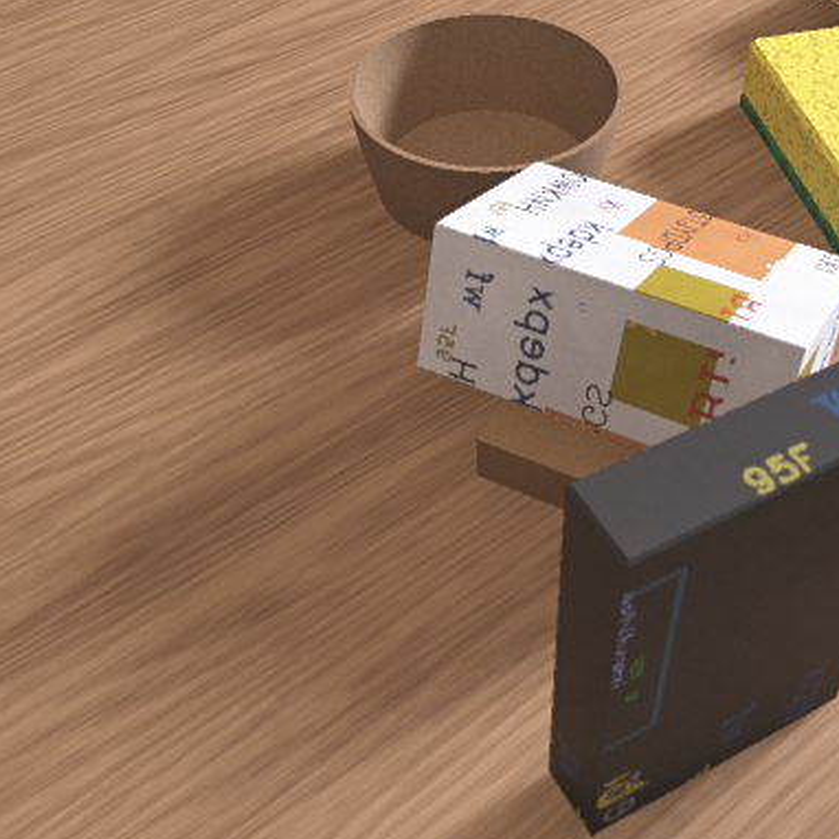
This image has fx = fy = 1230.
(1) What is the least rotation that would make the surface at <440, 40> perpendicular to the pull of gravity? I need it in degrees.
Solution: 82°
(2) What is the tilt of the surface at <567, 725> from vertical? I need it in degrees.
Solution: 0°
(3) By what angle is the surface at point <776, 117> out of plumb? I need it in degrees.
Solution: 1°
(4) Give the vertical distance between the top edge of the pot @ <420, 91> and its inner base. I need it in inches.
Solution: 1.5 inches
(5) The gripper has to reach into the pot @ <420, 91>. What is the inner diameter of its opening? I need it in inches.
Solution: 3.7 inches
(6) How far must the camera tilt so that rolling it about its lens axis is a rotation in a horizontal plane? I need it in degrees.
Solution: 42°
